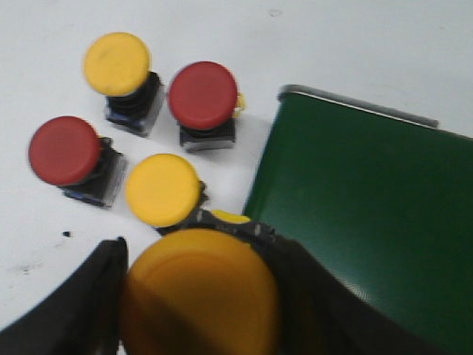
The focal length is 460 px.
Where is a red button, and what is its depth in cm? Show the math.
Location: (63, 152)
Endpoints: (29, 150), (101, 150)
Apparent span = 101 - 29 = 72 px
True span: about 3.8 cm
Distance from the camera = focal length * true span / apparent span = 460 * 3.8 / 72 = 24.3 cm
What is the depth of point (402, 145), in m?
0.233
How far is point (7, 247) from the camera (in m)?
0.308
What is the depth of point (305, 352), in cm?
9.4
